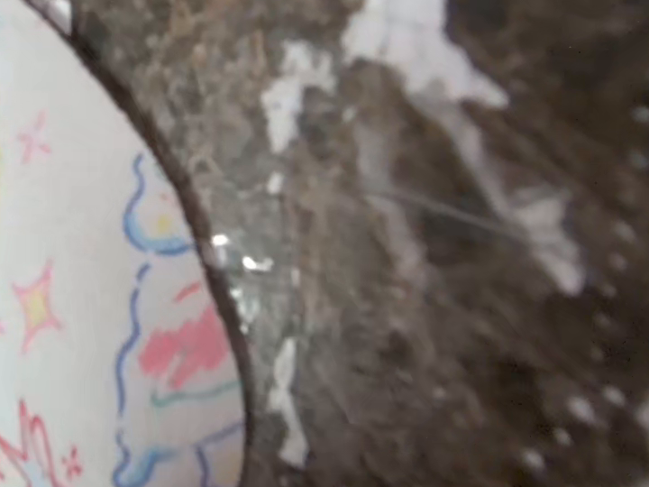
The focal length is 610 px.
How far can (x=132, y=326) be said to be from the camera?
8.4 cm

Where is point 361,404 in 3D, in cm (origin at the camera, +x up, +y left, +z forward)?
(-1.9, -0.4, 8.3)

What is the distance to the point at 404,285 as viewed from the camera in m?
0.08

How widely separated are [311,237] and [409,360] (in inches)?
0.69

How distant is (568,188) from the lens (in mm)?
72

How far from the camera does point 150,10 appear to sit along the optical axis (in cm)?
7.4

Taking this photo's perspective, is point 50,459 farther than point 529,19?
Yes

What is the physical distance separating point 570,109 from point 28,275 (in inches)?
2.79

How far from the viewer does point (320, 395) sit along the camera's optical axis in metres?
0.08

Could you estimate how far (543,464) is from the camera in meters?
0.08

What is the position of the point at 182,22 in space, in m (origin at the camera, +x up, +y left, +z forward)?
(0.026, 0.017, 0.073)

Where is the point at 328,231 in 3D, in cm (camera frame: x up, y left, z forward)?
(0.1, 0.0, 7.7)

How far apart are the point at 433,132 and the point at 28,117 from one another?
53 millimetres

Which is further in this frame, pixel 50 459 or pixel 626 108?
pixel 50 459

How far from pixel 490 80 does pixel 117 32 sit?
0.04 m

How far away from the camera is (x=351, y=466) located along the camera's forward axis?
3.37 inches

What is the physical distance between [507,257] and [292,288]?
0.077 ft

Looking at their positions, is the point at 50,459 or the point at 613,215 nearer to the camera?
the point at 613,215

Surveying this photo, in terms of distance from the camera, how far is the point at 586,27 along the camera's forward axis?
67mm

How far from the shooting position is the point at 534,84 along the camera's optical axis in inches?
2.73

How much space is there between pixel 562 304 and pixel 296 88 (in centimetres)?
3.5
